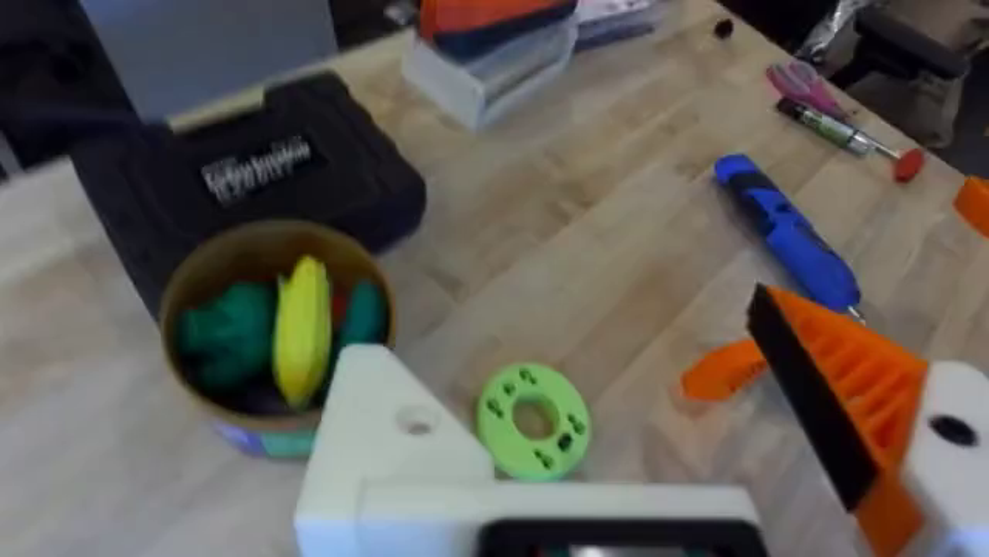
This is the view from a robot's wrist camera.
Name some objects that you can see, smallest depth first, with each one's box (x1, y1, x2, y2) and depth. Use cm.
green toy vegetable: [176, 282, 277, 393], 34.7 cm
yellow toy corn: [274, 255, 331, 410], 34.7 cm
green toy vegetable: [340, 280, 386, 347], 36.4 cm
round cardboard container: [159, 220, 396, 458], 37.8 cm
green plastic ring: [478, 364, 592, 481], 41.5 cm
orange plastic piece: [681, 339, 766, 401], 44.8 cm
black plastic tool case: [73, 74, 425, 316], 46.6 cm
blue electric screwdriver: [714, 155, 862, 320], 55.1 cm
green marker: [776, 97, 876, 155], 73.7 cm
pink scissors: [766, 60, 848, 121], 78.6 cm

